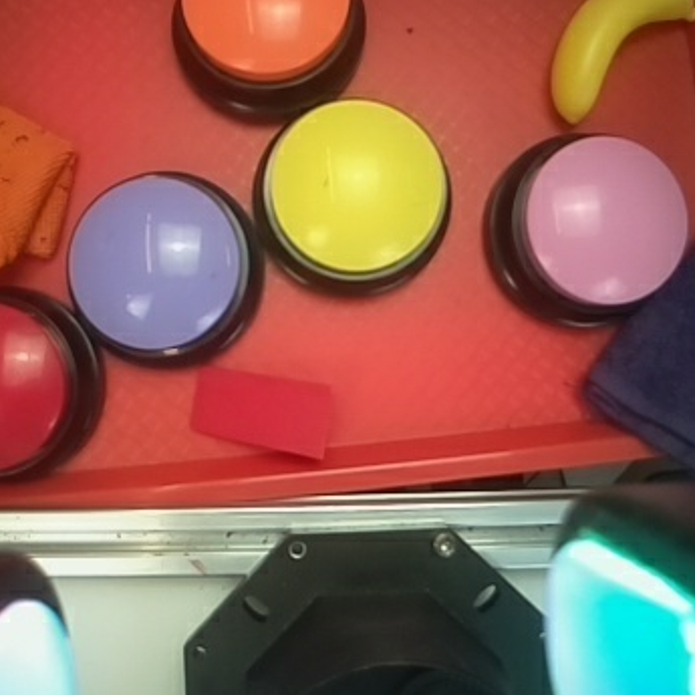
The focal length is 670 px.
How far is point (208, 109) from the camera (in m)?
0.305
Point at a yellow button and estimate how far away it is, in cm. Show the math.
Position in the image: (353, 188)
Edges: (276, 248), (434, 142)
Size in the image = sqrt((434 - 276)^2 + (248 - 142)^2) = 190 px
Real size: about 7.9 cm
Distance from the camera = focal length * real size / size in the image = 670 * 7.9 / 190 = 27.9 cm
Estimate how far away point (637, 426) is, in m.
0.289
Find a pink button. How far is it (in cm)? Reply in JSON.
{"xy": [603, 222], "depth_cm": 26.9}
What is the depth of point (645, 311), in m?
0.290
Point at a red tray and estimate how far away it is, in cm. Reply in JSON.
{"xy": [510, 420], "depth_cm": 30.1}
